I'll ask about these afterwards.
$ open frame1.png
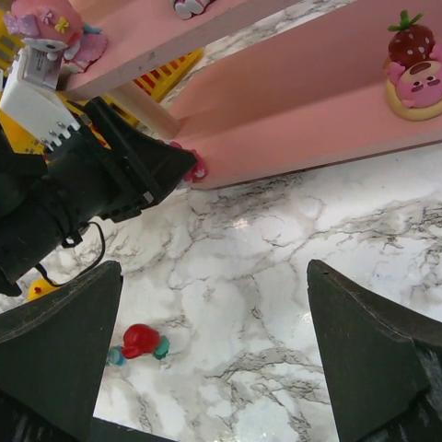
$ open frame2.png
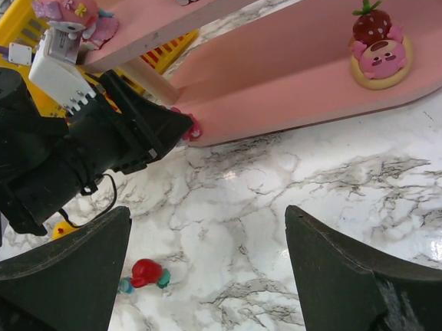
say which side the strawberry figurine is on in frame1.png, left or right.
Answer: right
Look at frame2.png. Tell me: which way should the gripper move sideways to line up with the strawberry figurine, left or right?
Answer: right
